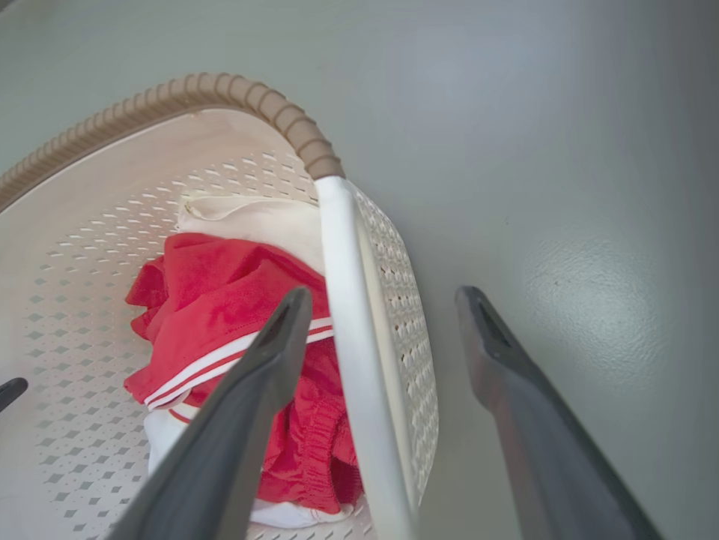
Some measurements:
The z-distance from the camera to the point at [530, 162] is 21.0 cm.
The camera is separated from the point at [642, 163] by 18.8 cm.
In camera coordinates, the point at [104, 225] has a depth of 22.3 cm.
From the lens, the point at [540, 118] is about 20.8 cm away.
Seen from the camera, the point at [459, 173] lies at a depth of 22.5 cm.
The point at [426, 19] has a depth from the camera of 23.1 cm.
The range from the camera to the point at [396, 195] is 23.7 cm.
